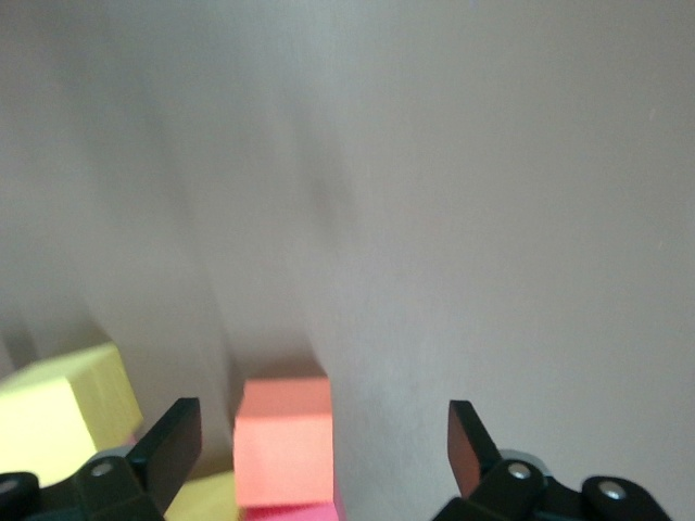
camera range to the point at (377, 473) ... 332 millimetres.
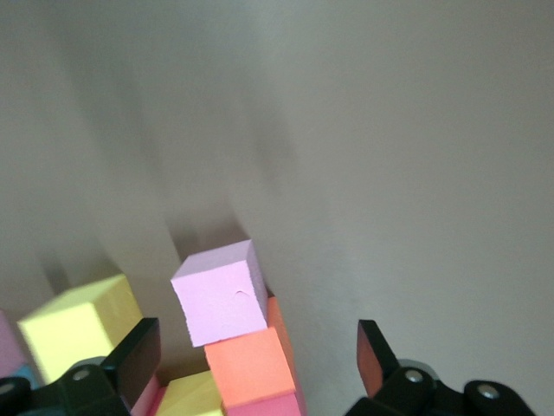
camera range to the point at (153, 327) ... 144 millimetres.
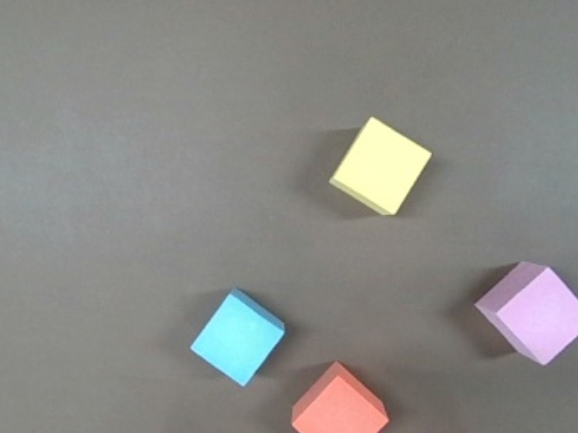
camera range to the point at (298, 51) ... 621 millimetres.
